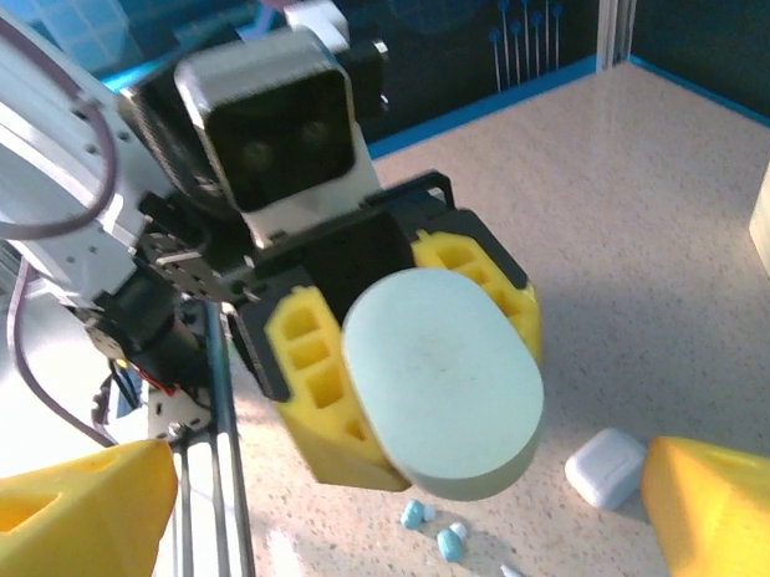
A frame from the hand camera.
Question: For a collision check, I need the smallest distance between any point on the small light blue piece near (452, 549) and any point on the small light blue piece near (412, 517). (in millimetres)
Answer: 18 mm

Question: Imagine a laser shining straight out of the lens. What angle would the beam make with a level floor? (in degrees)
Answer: 45 degrees

